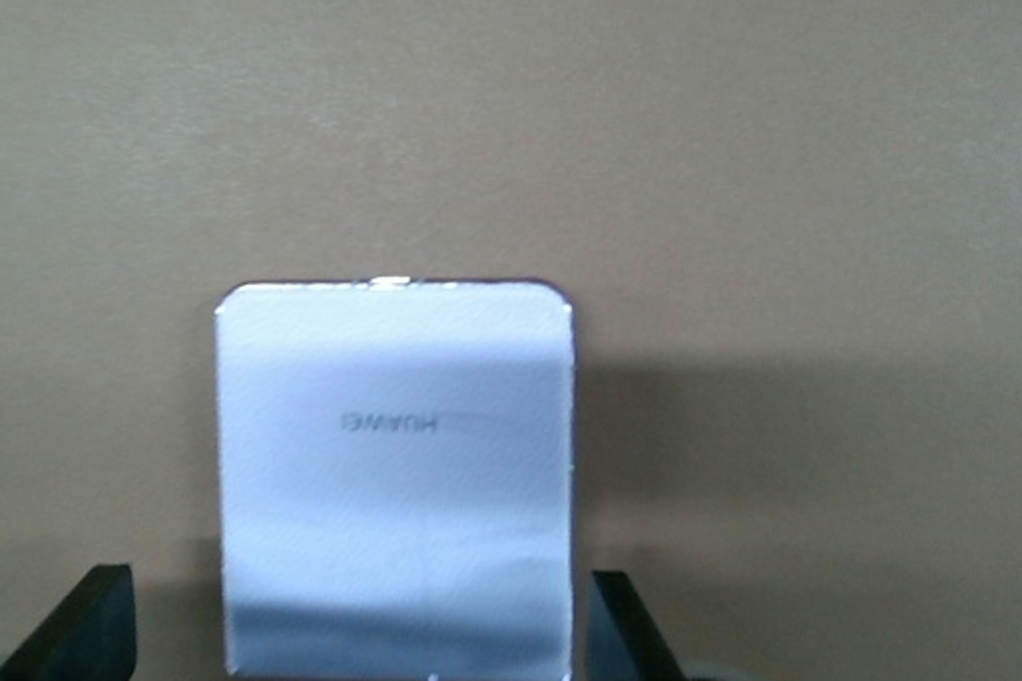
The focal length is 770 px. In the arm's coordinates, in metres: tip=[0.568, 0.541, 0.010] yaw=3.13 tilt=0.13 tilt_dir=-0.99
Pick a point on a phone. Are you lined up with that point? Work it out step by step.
Phone: pixel (397, 484)
Going straight down, the gripper lands at: (368, 590)
Gap right in the picture ~ 0.008 m
Gap up in the picture ~ 0.024 m
Picture right, in the arm's axes = (cos(yaw), sin(yaw)) = (cos(3.13), sin(3.13)) = (-1.000, 0.012)
Picture up, in the arm's axes = (-sin(yaw), cos(yaw)) = (-0.012, -1.000)
Move = gap right * picture right + gap up * picture up = 0.008 * (-1.000, 0.012) + 0.024 * (-0.012, -1.000) = (-0.008, -0.024) m
New position = tip + move = (0.568, 0.541) + (-0.008, -0.024) = (0.560, 0.517) m
Length of the move = sqrt((-0.008)**2 + (-0.024)**2) = 0.025 m
Lined up (within 0.02 m)? 0.025 >= 0.02, so no
